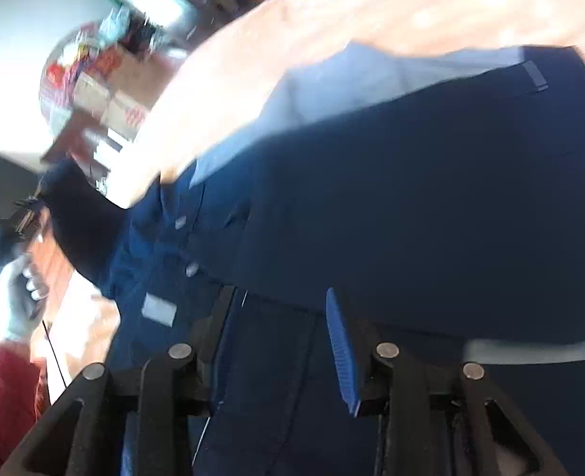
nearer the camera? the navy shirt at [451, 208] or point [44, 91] The navy shirt at [451, 208] sits closer.
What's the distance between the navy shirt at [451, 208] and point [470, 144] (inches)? approx 1.9 in
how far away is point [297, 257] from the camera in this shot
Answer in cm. It's about 23.6 cm away.
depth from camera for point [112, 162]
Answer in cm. Somewhere near 151.6 cm.
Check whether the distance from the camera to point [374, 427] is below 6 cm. No
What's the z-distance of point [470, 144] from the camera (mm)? Roughly 162 mm.
